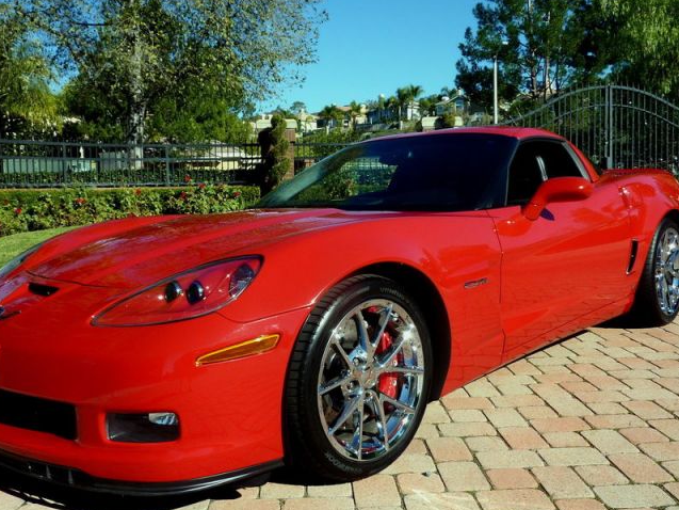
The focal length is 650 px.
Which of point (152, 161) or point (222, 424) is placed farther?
point (152, 161)

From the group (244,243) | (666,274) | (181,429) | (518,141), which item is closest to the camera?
(181,429)

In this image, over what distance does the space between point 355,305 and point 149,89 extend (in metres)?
18.7

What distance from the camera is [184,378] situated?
2.02 metres

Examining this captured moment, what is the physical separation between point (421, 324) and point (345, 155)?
1684 millimetres

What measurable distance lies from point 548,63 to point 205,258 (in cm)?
4472

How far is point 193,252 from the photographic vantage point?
8.09 ft

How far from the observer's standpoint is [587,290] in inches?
146

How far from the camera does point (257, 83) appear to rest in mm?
20017

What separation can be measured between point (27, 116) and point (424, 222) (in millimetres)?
49928

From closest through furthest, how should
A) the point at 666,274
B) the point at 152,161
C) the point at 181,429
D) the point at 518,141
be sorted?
the point at 181,429 < the point at 518,141 < the point at 666,274 < the point at 152,161

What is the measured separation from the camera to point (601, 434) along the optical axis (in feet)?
9.73

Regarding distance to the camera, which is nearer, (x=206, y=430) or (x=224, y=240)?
(x=206, y=430)

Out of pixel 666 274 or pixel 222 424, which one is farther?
pixel 666 274

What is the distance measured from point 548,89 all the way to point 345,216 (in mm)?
44999

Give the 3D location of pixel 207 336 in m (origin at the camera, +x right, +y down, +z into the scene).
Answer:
(-0.42, 0.26, 2.04)

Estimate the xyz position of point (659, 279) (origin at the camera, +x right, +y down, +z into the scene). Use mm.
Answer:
(2160, 160, 4514)

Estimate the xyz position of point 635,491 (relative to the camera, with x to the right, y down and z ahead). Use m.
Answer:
(1.08, 0.86, 2.45)

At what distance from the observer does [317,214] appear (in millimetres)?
2983

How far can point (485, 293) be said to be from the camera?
2950 millimetres

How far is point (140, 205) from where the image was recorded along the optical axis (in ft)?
38.2

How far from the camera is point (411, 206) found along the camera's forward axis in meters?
3.16

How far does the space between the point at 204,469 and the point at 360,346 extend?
2.44ft
